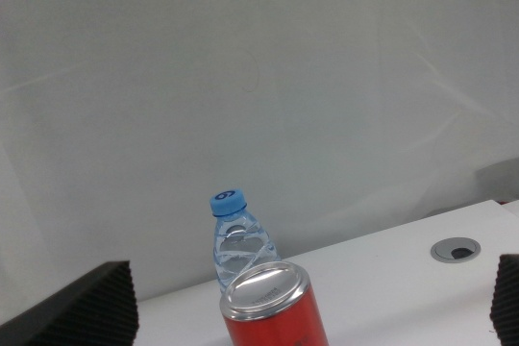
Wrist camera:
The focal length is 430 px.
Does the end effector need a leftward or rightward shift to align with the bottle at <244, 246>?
left
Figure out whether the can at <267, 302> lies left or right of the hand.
left
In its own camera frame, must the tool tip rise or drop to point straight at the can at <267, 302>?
down
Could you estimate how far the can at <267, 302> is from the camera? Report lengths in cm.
29.1 cm
